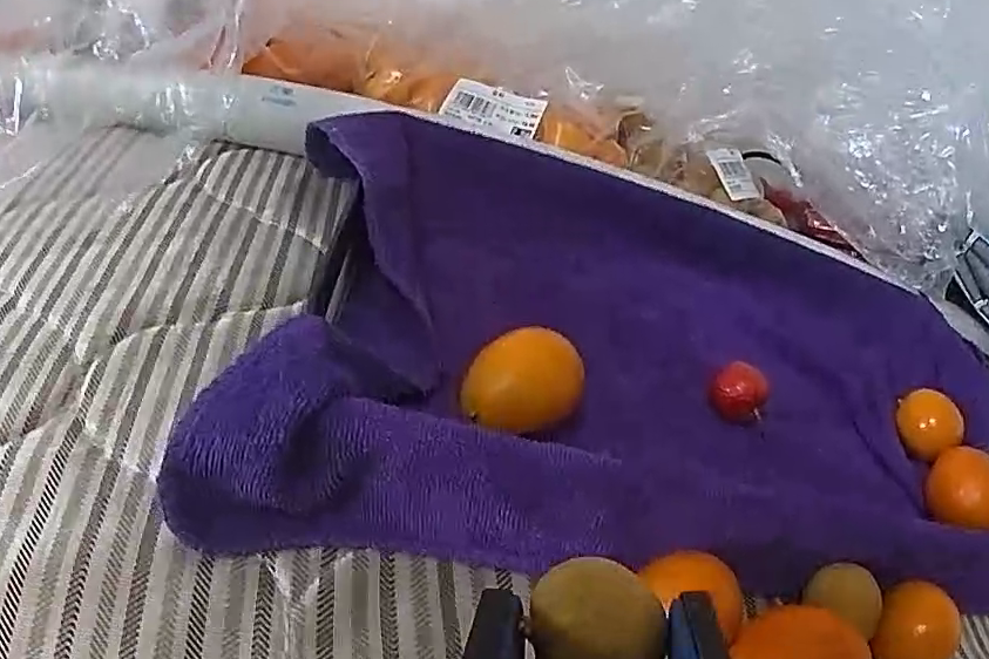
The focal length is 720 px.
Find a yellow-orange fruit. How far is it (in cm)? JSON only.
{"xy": [523, 379], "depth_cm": 21.2}
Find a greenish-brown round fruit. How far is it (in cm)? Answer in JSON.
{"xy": [598, 646], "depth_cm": 11.1}
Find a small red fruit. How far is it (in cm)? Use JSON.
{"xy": [740, 391], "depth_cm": 27.0}
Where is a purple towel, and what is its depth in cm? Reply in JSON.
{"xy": [605, 271], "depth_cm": 33.1}
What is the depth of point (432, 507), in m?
0.18
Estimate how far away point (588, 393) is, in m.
0.26
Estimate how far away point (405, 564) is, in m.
0.18
